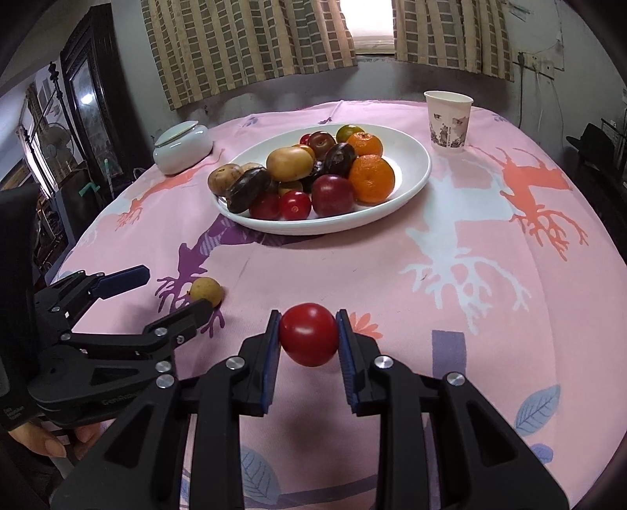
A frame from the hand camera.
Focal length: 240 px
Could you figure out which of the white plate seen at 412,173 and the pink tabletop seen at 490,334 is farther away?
white plate
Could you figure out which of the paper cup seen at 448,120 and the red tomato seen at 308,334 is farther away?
paper cup
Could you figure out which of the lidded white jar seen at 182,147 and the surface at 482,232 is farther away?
lidded white jar seen at 182,147
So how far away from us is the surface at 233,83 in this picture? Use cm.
84.0
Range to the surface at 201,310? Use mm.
142
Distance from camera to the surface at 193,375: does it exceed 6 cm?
yes
